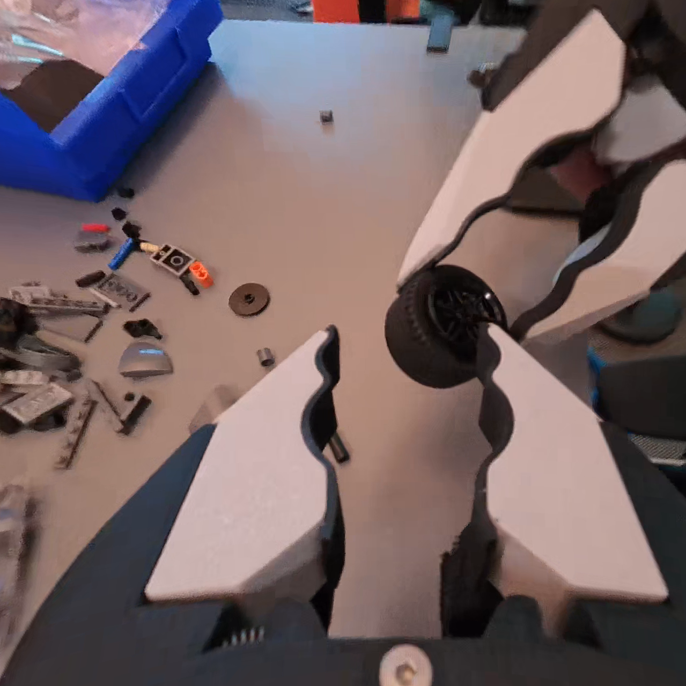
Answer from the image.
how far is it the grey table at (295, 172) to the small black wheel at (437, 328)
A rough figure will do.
Around 234 mm.

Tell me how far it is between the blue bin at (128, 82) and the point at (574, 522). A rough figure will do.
Around 373 mm.

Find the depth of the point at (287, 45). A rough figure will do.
Around 425 mm.

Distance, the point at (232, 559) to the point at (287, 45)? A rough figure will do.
Around 467 mm.

